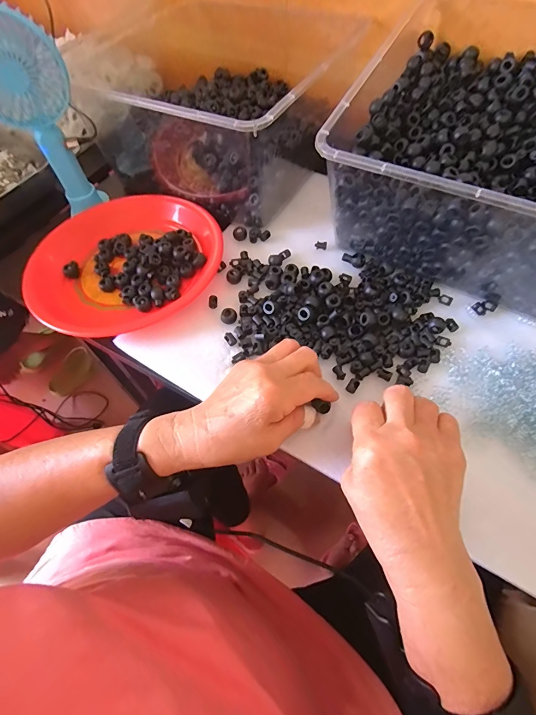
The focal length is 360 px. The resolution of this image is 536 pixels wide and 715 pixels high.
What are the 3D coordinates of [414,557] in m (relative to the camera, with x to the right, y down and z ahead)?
(0.092, 0.125, 0.228)

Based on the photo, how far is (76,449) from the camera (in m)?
0.299

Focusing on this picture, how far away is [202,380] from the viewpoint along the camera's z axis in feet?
1.224

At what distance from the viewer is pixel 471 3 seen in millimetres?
403

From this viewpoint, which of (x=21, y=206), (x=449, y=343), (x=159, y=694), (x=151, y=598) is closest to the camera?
(x=159, y=694)

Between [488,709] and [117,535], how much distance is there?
39.6 cm

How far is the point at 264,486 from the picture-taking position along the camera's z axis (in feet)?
3.282

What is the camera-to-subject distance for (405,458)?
24.0 centimetres

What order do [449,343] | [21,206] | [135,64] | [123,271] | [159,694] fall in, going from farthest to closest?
[135,64]
[21,206]
[123,271]
[449,343]
[159,694]

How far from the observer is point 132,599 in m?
0.282

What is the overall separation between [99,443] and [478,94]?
53.0 cm

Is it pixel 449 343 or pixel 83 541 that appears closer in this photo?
pixel 449 343

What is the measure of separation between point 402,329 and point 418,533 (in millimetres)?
211

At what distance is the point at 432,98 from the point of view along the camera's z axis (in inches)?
16.23

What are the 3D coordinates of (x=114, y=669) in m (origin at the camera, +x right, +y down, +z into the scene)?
(-0.094, 0.191, 0.222)

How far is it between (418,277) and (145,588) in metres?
0.409

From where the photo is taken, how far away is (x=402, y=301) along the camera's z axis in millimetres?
388

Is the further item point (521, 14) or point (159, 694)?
point (521, 14)

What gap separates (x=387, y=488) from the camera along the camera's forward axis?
24.0cm

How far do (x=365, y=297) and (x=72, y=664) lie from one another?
1.247 feet

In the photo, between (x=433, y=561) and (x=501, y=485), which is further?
(x=501, y=485)

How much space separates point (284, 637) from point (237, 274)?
39.0cm

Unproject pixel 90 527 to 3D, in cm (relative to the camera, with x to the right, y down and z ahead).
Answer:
(-22.6, 21.6, 46.1)
